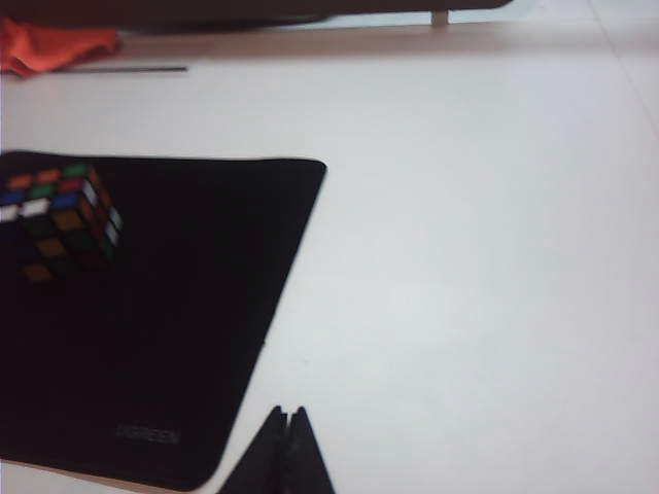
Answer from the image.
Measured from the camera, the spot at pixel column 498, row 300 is 11.6 inches away.
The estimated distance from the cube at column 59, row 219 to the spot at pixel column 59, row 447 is 5.6 inches.
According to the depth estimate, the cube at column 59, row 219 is 12.1 inches from the camera.
